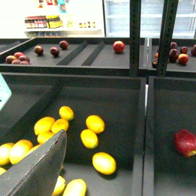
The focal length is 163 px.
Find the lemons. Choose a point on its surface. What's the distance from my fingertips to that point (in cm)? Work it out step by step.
Where the fingertips would meet: pixel (132, 136), depth ≈ 10.0 cm
Lemons: pixel (104, 162), depth ≈ 49.6 cm
Ahead = object depth - fingertip depth = 49.6 - 10.0 = 39.6 cm
Right of the fingertips ≈ -5.5 cm
Down from the fingertips ≈ 17.0 cm
Distance = √(ahead² + right² + down²) = √(39.6² + (-5.5)² + 17.0²) = 43.4 cm
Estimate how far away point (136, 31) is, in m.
0.767
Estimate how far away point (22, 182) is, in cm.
6.2
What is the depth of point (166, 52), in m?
0.815
